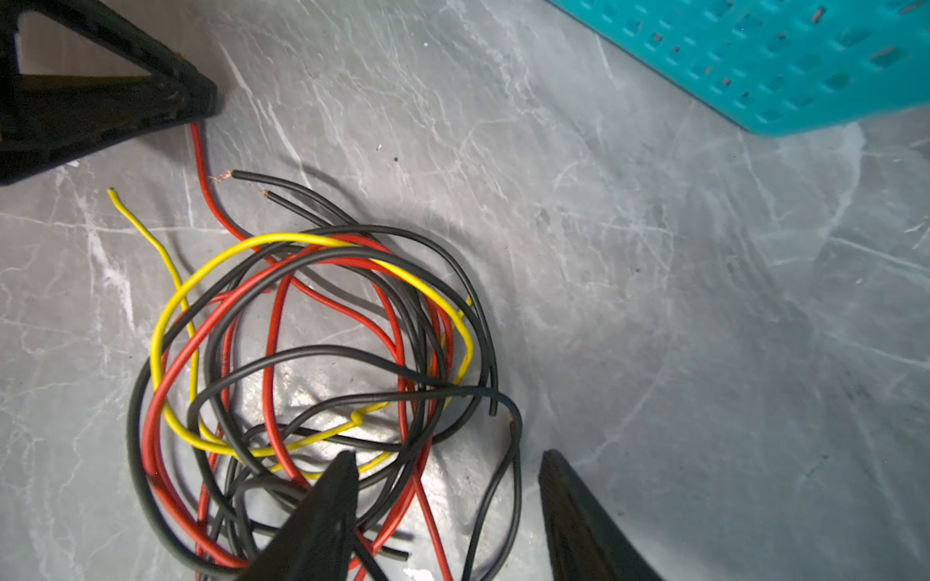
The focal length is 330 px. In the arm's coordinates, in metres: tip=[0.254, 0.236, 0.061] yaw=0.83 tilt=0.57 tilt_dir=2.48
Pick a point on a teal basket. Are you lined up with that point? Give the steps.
Teal basket: at (796, 65)
Where the gripper would land: (462, 421)
Gap right in the image ≈ 0.112 m
Gap up in the image ≈ 0.120 m
Image right, in the arm's axes = (cos(yaw), sin(yaw)) = (cos(0.83), sin(0.83)) = (0.675, 0.738)
Image up, in the arm's axes = (-sin(yaw), cos(yaw)) = (-0.738, 0.675)
Move = gap right × image right + gap up × image up = 0.112 × (0.675, 0.738) + 0.120 × (-0.738, 0.675) = (-0.013, 0.164) m
Target = tip + move = (0.254, 0.236) + (-0.013, 0.164) = (0.241, 0.400) m
Length of the move = √((-0.013)² + 0.164²) = 0.165 m
Lined up (within 0.02 m)? 0.165 ≥ 0.02, so no
